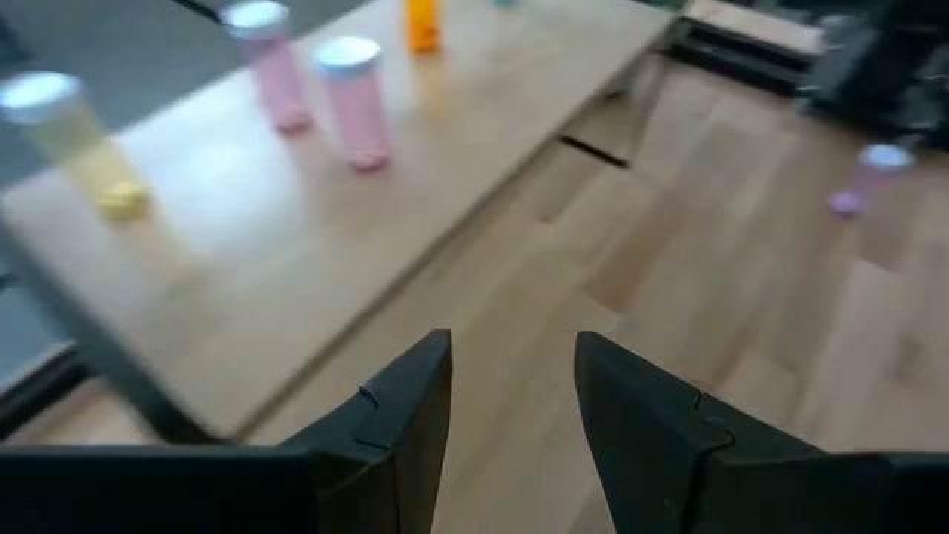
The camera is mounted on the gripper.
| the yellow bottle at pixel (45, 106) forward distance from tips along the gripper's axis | 99 millimeters |
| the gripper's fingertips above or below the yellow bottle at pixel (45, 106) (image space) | below |
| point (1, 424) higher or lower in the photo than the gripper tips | lower |
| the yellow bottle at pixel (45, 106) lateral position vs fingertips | left 179 millimeters |
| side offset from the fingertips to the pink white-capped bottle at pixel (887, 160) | right 323 millimeters |
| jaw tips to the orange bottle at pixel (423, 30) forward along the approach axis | 252 millimeters |
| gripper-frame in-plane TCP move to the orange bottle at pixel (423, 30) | left 47 millimeters; up 97 millimeters |
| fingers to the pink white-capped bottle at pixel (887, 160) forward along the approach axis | 299 millimeters |
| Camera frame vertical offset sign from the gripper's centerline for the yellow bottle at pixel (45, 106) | up |
